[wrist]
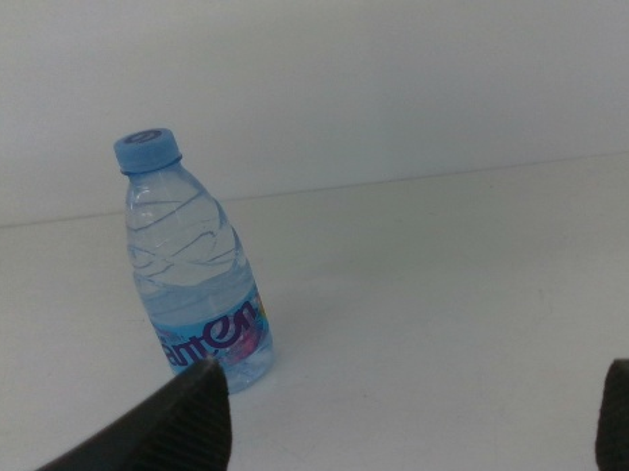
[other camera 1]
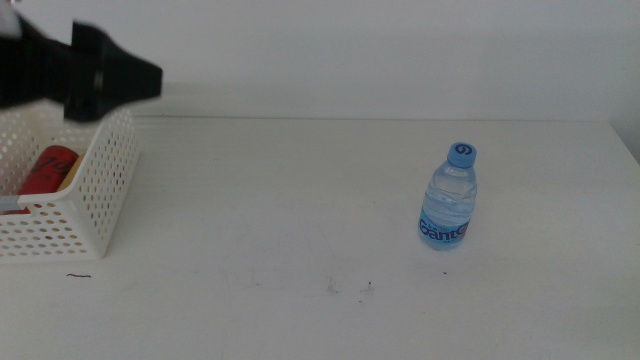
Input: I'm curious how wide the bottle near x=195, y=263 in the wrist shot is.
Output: 6.3 cm
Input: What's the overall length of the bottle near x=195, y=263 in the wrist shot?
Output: 16.6 cm
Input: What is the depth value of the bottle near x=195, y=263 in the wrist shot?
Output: 34.0 cm
